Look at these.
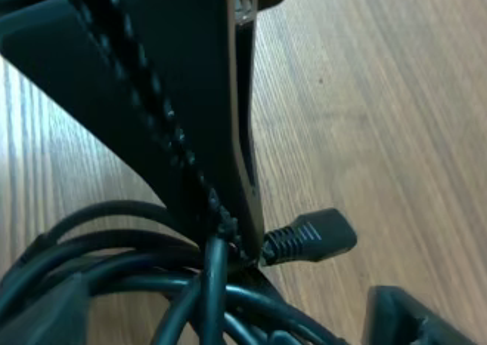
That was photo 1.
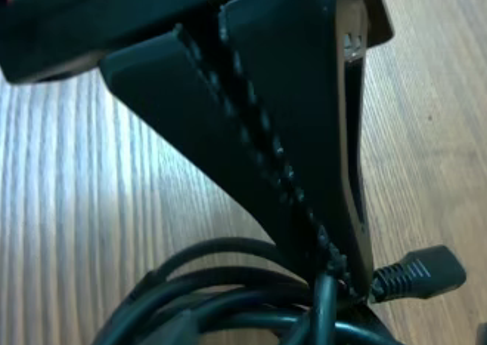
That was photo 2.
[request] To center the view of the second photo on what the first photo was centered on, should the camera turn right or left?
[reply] right
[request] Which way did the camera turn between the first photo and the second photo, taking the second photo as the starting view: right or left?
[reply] right
